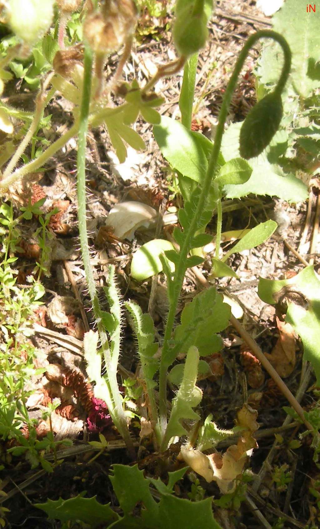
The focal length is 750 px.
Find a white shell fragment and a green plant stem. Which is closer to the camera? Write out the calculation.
White shell fragment: at (130, 218), depth ~ 37.5 cm
Green plant stem: at (200, 207), depth ~ 27.6 cm
Comparison: 27.6 < 37.5
Answer: green plant stem
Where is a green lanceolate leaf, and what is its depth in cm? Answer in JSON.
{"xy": [185, 398], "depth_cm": 28.5}
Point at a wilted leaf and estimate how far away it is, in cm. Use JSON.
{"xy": [283, 350], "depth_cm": 35.5}
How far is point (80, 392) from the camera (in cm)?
33.2
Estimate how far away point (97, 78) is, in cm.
25.8
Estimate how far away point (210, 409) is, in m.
0.34
